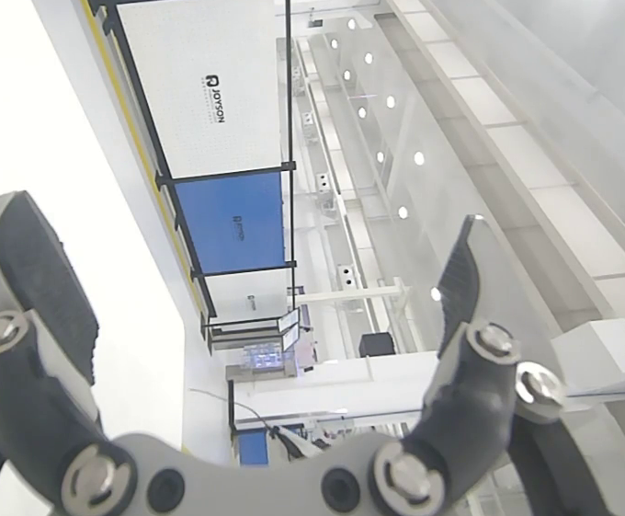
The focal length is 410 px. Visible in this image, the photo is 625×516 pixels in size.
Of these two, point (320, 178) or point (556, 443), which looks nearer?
point (556, 443)

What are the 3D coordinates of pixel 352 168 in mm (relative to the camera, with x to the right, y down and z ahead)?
(528, -1315, 5737)

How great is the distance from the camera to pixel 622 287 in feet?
10.817

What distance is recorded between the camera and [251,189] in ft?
7.405

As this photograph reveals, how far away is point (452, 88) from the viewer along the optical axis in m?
4.192

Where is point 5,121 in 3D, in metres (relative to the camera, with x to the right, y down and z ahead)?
(-0.251, -0.110, 0.282)

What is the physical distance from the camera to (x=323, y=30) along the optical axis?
5.658 metres

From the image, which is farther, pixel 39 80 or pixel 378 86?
pixel 378 86

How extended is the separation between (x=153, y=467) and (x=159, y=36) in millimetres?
1886

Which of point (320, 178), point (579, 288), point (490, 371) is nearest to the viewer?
point (490, 371)

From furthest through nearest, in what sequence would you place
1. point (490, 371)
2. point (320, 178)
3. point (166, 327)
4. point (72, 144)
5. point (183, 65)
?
point (320, 178), point (183, 65), point (166, 327), point (72, 144), point (490, 371)

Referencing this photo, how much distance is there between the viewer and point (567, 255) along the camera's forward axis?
11.417 ft

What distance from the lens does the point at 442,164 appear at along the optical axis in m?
4.713

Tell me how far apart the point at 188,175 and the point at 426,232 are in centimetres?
365.3

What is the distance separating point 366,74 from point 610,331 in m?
4.171

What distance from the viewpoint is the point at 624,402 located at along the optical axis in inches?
135.14

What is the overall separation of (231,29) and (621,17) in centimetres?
306.8

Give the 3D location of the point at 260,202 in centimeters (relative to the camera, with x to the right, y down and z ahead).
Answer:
(-31.3, -34.3, 234.2)

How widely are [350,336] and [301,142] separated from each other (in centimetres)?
256.6

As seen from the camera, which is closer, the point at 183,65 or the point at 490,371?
the point at 490,371

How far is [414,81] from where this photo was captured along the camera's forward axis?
4881 mm

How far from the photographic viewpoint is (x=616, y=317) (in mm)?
3194

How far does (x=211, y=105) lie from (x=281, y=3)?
0.563 metres
